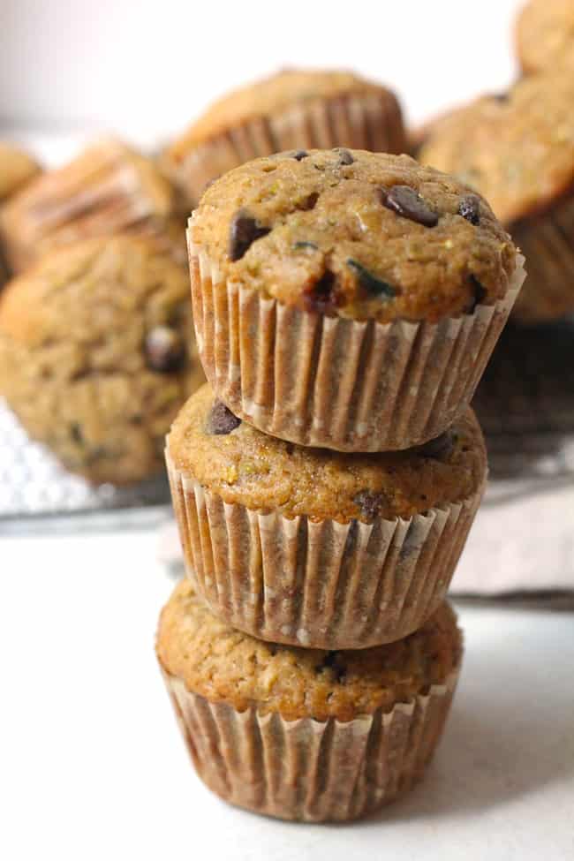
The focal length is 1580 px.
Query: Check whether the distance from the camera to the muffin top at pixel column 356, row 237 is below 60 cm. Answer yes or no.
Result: Yes
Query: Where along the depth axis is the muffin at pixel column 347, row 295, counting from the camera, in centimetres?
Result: 30.4 cm or so.
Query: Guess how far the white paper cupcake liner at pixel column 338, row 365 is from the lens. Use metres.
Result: The white paper cupcake liner at pixel column 338, row 365 sits about 0.312 m away.
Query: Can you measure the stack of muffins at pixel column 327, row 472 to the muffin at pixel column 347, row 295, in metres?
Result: roughly 0.046 m
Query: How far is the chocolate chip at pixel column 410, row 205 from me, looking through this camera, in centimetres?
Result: Approximately 31.5 cm.
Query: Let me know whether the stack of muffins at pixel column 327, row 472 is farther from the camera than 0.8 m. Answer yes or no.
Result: No
